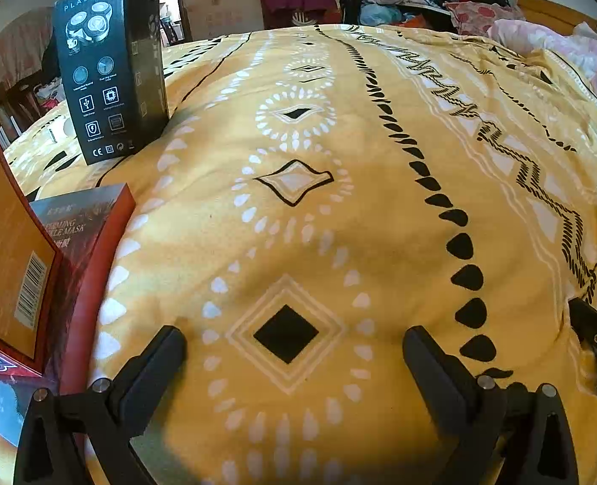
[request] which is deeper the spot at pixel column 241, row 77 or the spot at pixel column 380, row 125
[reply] spot at pixel column 241, row 77
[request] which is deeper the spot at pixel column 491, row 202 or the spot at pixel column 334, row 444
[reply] spot at pixel column 491, row 202
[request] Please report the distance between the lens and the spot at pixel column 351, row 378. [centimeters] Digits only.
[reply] 7.8
